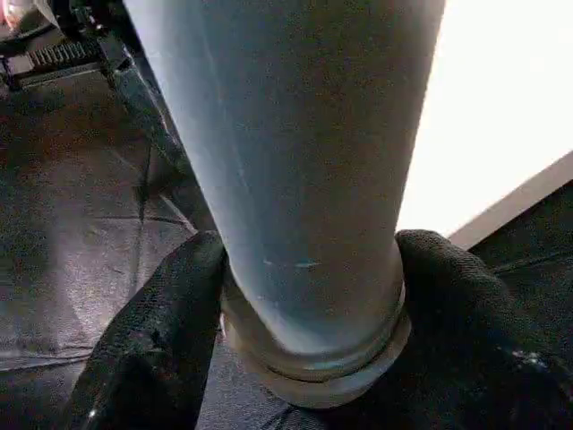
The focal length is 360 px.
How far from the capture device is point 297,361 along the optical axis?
0.093m

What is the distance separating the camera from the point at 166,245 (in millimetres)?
186

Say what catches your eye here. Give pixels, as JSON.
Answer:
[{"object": "leg", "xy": [295, 179]}]

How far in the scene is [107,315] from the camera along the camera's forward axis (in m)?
0.163
